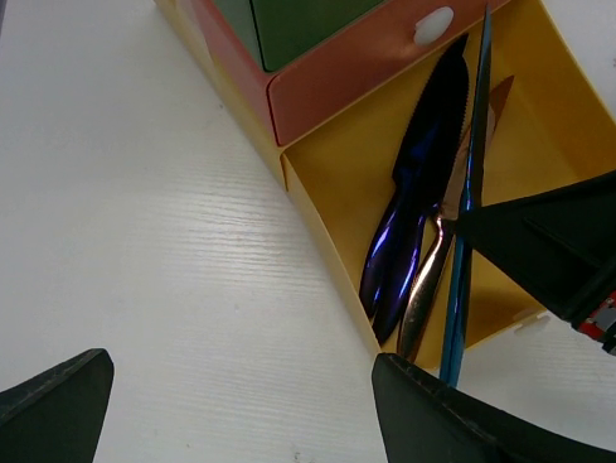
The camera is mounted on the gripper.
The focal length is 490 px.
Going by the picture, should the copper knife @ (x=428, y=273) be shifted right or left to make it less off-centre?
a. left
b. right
a. left
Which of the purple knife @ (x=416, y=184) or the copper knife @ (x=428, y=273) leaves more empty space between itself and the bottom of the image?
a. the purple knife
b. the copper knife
a. the purple knife
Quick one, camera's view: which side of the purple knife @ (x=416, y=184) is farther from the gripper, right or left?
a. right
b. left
a. right
